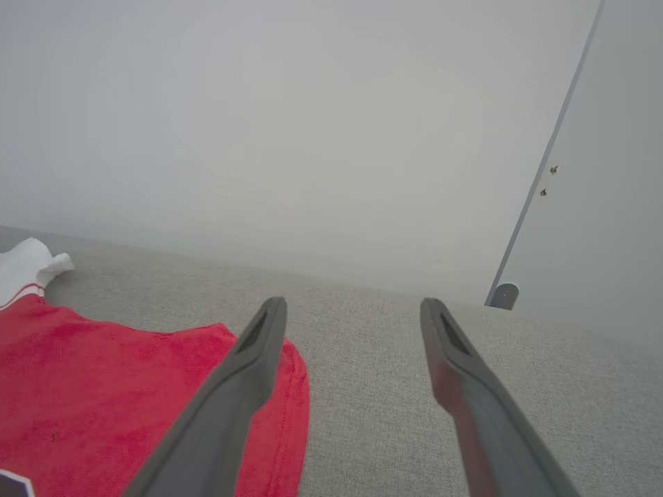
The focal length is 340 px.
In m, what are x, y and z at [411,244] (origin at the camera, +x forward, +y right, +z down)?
(0.579, 0.138, -0.008)

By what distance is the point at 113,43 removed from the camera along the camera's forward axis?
47.6 cm

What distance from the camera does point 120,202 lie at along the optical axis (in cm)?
61.5

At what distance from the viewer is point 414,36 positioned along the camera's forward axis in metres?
0.424

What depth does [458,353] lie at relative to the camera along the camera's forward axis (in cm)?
8.3

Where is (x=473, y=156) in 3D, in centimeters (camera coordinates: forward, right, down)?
(49.4, 21.2, -13.7)

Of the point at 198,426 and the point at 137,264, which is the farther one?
the point at 137,264

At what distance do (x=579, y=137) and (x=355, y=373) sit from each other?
1.632 ft

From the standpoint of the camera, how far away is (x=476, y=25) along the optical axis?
1.347 feet

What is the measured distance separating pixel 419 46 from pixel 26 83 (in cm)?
59.7

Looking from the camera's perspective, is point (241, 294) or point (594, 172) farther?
point (594, 172)

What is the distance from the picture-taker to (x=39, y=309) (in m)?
0.322

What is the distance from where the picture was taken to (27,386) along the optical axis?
0.851 ft

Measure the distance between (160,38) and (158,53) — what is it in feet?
0.069

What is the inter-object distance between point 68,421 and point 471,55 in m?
0.552

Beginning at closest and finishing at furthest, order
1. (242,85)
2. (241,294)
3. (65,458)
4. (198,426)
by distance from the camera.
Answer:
(198,426), (65,458), (241,294), (242,85)

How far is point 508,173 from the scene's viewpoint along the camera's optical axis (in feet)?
1.634

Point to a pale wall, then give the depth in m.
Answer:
(253, 139), 0.533 m
